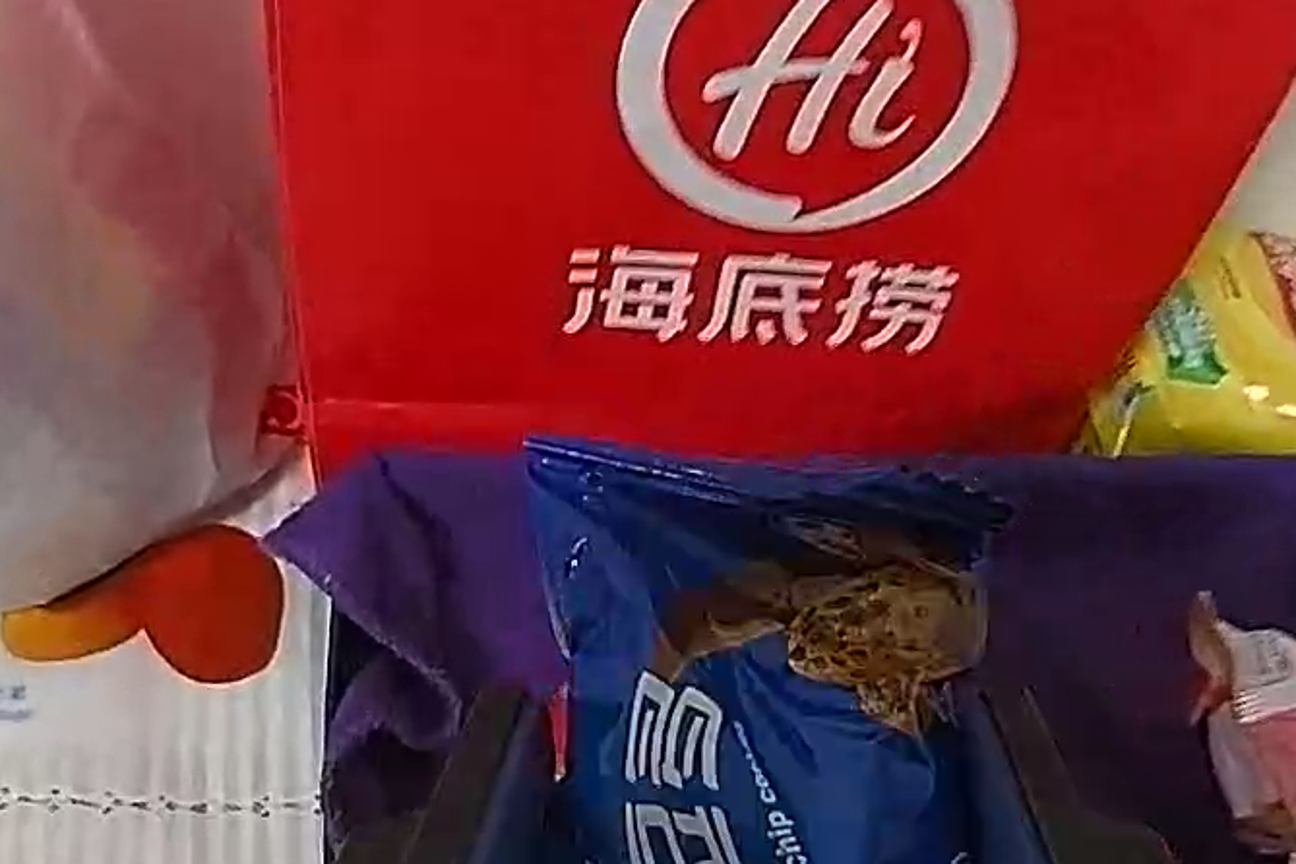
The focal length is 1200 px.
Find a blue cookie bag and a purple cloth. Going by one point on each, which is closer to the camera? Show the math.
Blue cookie bag: at (756, 841), depth ≈ 10.4 cm
Purple cloth: at (423, 553), depth ≈ 29.7 cm
Comparison: 10.4 < 29.7
Closer to the camera: blue cookie bag
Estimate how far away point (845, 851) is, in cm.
10.4
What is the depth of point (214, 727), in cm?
27.4
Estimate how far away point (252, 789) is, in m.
0.266
